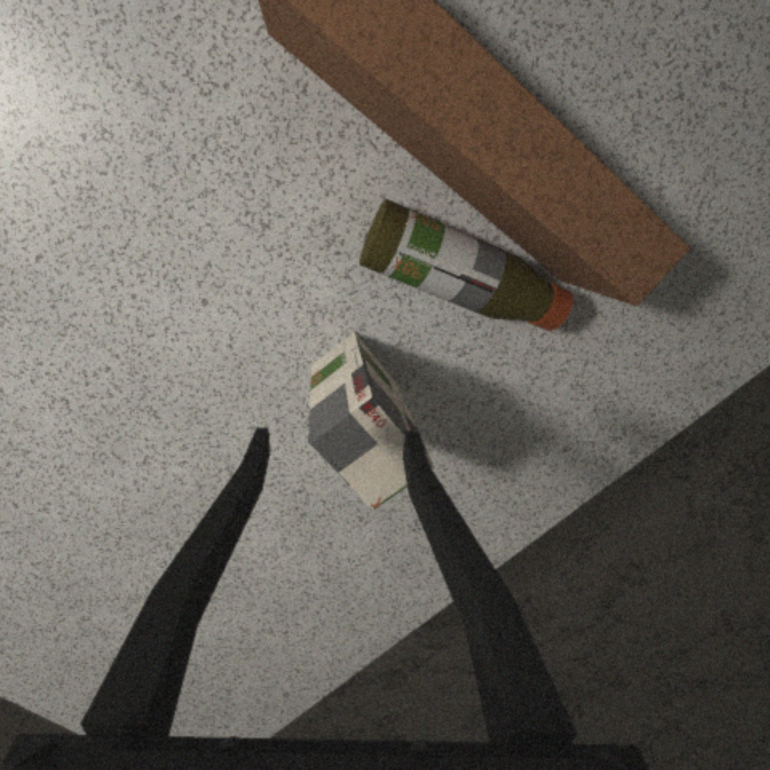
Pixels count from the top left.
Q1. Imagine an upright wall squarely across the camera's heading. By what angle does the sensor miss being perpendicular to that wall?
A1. ~23 deg

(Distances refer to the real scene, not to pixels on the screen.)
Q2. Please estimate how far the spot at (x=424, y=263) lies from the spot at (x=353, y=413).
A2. ~11 cm

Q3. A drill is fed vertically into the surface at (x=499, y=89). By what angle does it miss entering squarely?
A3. ~0 deg

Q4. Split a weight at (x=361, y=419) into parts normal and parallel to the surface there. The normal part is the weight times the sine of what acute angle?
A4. ~90 deg

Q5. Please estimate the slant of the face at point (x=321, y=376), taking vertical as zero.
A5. ~0 deg

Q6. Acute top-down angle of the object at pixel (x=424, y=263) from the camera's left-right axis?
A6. ~24 deg

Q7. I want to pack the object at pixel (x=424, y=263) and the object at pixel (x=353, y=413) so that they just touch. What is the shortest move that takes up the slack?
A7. ~5 cm

